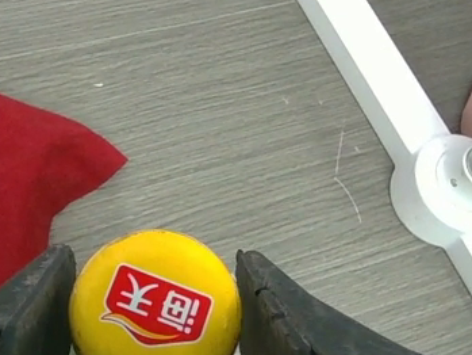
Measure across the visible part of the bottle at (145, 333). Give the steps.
True size ~ 3.2 cm
Opposite edges: (71, 330), (237, 338)
Size in the image = sqrt((237 - 71)**2 + (338 - 330)**2) = 166 px
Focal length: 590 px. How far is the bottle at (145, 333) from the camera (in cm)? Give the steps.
Distance = focal length * true size / size in the image = 590 * 3.2 / 166 = 11.4 cm
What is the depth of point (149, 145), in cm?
32.7
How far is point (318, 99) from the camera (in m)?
0.347
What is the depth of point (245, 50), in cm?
35.4
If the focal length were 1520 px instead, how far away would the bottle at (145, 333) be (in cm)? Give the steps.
Distance = focal length * true size / size in the image = 1520 * 3.2 / 166 = 29.3 cm
